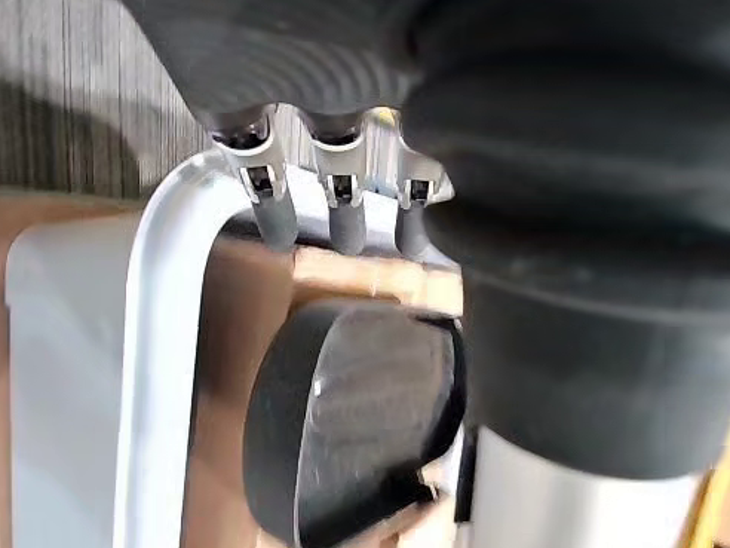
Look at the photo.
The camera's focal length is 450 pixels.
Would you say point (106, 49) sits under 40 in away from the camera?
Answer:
yes
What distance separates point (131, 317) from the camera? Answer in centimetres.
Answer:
Point (131, 317) has a depth from the camera of 16.7 cm.
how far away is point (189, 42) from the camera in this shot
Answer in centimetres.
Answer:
In this image, the depth of point (189, 42) is roughly 8.1 cm.
